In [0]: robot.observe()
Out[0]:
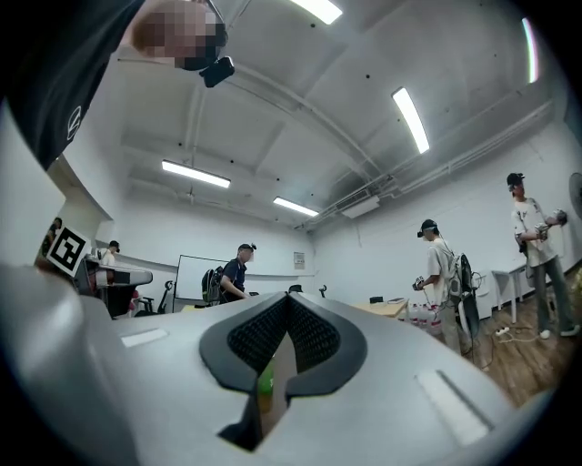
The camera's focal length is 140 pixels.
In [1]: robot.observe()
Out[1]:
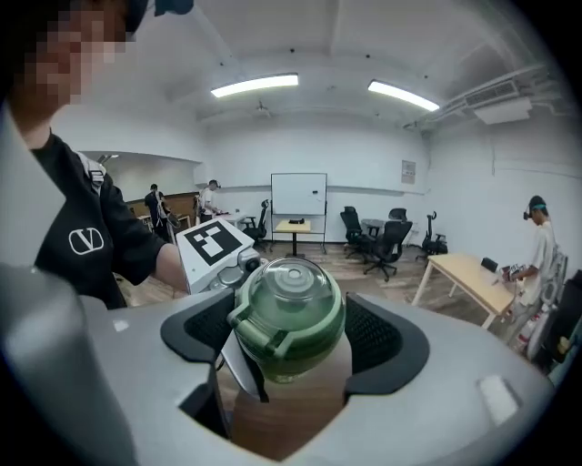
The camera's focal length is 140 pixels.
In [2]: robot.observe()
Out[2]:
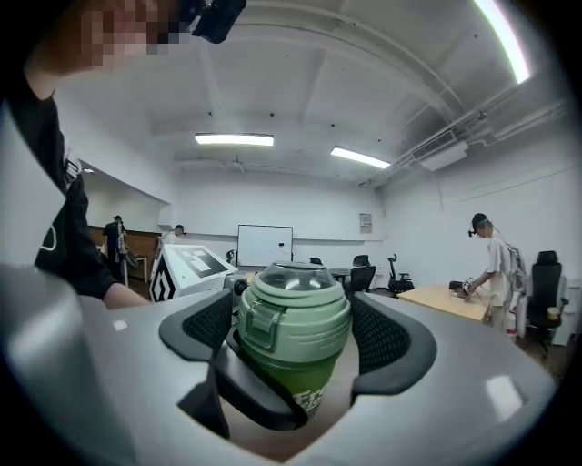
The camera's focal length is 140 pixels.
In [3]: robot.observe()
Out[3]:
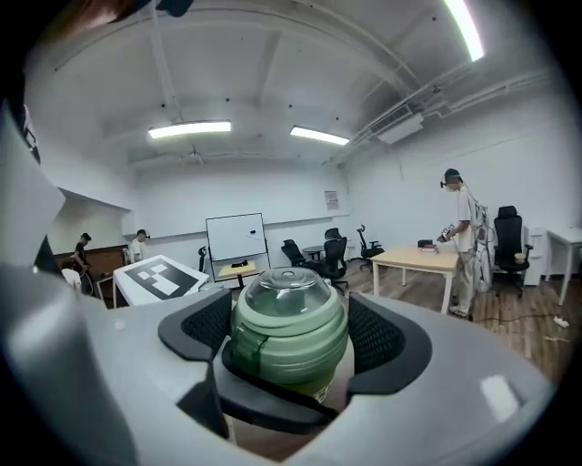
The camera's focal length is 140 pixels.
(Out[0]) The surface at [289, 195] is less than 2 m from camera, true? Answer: no
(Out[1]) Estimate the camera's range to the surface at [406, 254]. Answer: 2.79 m
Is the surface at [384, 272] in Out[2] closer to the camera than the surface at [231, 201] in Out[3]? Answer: no
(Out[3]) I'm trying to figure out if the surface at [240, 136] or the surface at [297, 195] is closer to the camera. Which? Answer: the surface at [240, 136]
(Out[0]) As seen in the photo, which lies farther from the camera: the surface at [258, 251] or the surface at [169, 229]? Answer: the surface at [258, 251]
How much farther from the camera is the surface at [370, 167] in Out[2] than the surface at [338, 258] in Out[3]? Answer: 0.83 m
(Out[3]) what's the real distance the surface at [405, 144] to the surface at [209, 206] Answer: 4.60 m
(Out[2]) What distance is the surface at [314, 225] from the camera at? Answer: 3.38 m
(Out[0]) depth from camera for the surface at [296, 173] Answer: 2.96 m
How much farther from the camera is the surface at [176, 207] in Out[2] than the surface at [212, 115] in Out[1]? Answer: 0.51 m
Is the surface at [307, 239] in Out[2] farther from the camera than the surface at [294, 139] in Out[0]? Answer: yes
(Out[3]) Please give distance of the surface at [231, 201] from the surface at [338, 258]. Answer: 2.57 m
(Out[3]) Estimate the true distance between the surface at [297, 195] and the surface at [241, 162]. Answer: 1.66 m
